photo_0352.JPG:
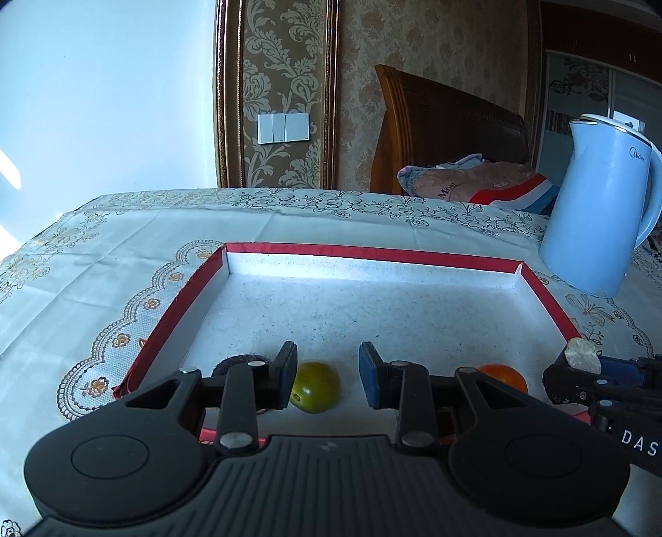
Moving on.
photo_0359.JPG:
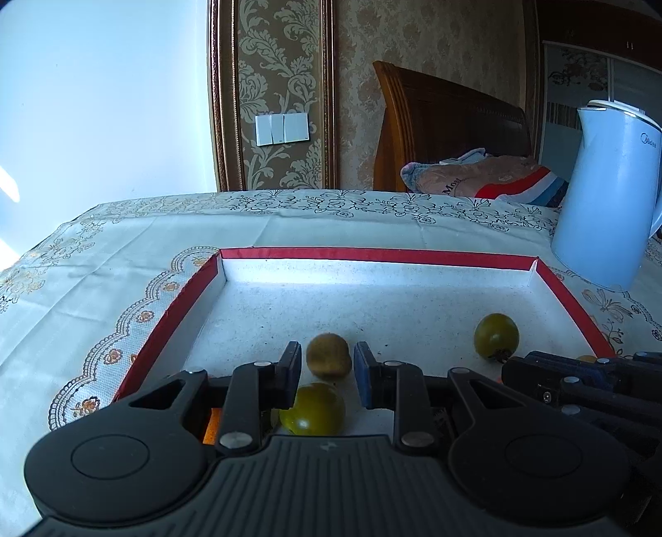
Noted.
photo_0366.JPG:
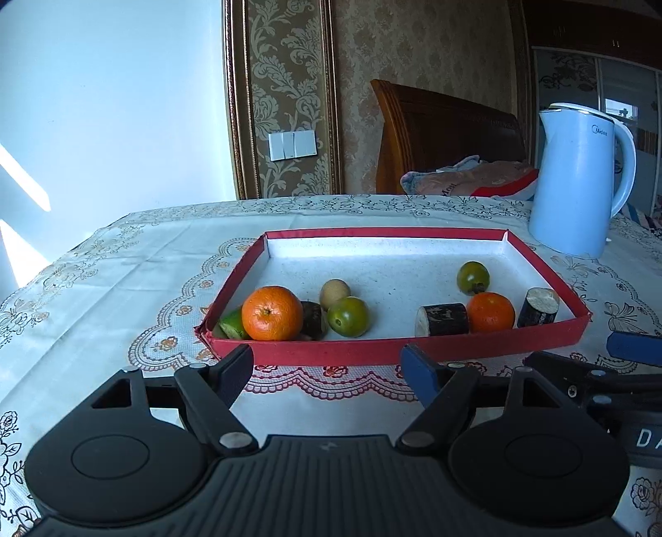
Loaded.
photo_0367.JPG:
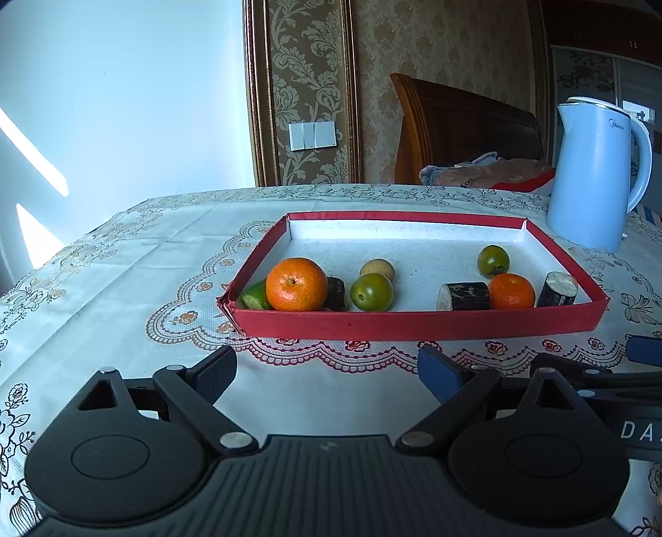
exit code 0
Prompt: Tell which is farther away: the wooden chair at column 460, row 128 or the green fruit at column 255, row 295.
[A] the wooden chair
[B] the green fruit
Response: A

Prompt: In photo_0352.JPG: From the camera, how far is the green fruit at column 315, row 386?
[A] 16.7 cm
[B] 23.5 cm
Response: A

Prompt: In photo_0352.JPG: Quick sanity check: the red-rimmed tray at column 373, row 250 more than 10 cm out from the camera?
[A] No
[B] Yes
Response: B

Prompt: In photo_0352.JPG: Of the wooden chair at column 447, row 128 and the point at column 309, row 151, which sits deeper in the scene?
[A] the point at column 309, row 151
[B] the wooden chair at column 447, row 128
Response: B

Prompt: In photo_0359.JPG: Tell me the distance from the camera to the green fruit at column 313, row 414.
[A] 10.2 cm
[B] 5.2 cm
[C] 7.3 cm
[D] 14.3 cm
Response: D

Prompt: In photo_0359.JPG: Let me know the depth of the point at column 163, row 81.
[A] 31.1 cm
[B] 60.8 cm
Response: B

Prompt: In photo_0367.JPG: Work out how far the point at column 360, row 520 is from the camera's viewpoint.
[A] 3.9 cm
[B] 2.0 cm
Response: A

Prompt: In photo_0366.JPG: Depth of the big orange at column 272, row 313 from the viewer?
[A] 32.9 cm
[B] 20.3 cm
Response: B

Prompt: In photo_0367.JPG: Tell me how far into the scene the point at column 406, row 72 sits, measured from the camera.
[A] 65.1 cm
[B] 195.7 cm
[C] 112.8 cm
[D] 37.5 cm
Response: C

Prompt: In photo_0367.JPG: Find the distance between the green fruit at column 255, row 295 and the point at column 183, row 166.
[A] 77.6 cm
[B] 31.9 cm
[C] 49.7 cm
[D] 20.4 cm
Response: A

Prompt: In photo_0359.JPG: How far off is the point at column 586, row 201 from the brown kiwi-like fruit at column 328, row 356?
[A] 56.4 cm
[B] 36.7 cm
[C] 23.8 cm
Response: B

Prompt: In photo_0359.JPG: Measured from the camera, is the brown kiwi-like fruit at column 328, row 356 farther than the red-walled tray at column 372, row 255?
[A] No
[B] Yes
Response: A

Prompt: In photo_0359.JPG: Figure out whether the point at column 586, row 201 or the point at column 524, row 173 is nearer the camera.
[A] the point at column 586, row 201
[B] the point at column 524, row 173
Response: A

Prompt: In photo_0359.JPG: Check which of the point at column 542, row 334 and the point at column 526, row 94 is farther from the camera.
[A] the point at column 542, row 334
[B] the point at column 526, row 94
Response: B

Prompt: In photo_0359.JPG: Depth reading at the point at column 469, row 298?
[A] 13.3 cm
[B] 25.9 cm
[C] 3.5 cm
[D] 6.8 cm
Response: B

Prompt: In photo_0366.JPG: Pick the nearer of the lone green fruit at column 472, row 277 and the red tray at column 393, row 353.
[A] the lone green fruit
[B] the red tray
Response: B

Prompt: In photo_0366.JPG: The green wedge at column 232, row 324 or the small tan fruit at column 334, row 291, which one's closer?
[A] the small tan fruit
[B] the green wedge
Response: B

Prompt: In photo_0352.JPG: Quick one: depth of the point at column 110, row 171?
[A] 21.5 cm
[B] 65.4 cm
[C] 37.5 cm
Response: B

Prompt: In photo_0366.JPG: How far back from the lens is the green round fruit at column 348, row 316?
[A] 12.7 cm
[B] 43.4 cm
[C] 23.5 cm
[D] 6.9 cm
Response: C

